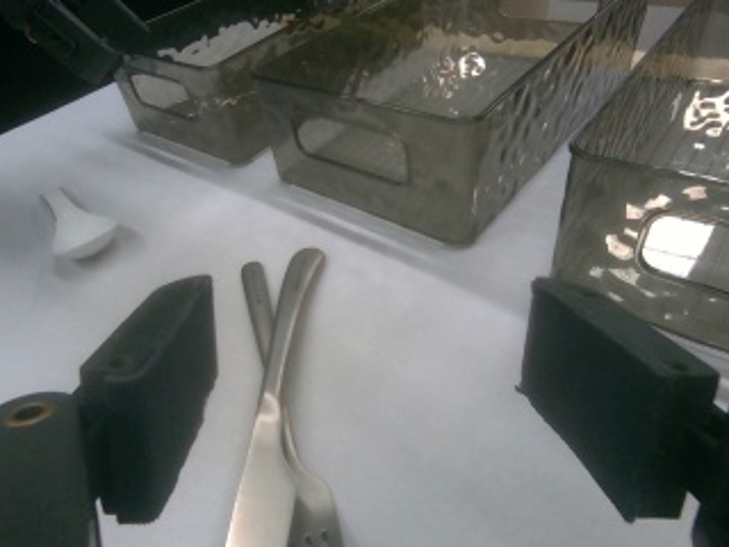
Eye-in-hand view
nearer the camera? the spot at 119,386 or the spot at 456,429 the spot at 119,386
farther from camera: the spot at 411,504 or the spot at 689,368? the spot at 411,504
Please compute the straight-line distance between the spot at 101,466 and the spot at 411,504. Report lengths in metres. 0.140 m
